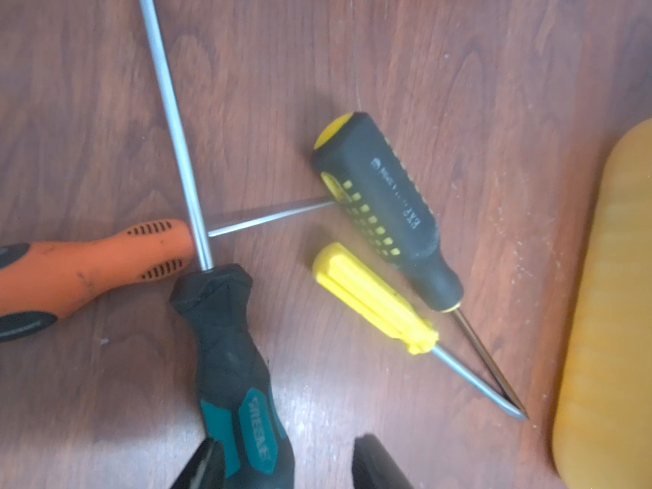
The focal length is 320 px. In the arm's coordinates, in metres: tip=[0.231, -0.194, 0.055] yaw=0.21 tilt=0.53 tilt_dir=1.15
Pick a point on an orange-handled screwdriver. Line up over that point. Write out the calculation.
Orange-handled screwdriver: at (41, 289)
Where the gripper would land: (275, 418)
Offset right in the picture ≈ -0.069 m
Offset up in the picture ≈ 0.044 m
Picture right, in the arm's axes = (cos(yaw), sin(yaw)) = (cos(0.21), sin(0.21)) = (0.978, 0.208)
Picture up, in the arm's axes = (-sin(yaw), cos(yaw)) = (-0.208, 0.978)
Move = offset right × picture right + offset up × picture up = -0.069 × (0.978, 0.208) + 0.044 × (-0.208, 0.978) = (-0.077, 0.029) m
New position = tip + move = (0.231, -0.194) + (-0.077, 0.029) = (0.154, -0.165) m
Length of the move = √((-0.077)² + 0.029²) = 0.082 m
Lined up before moving (within 0.02 m)? 0.082 ≥ 0.02, so no
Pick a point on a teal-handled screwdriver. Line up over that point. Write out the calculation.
Teal-handled screwdriver: at (237, 392)
Where the gripper would land: (275, 418)
Offset right in the picture ≈ -0.013 m
Offset up in the picture ≈ 0.011 m
Picture right, in the arm's axes = (cos(yaw), sin(yaw)) = (cos(0.21), sin(0.21)) = (0.978, 0.208)
Picture up, in the arm's axes = (-sin(yaw), cos(yaw)) = (-0.208, 0.978)
Move = offset right × picture right + offset up × picture up = -0.013 × (0.978, 0.208) + 0.011 × (-0.208, 0.978) = (-0.015, 0.008) m
New position = tip + move = (0.231, -0.194) + (-0.015, 0.008) = (0.216, -0.186) m
Length of the move = √((-0.015)² + 0.008²) = 0.017 m
Lined up before moving (within 0.02 m)? 0.017 < 0.02, so yes
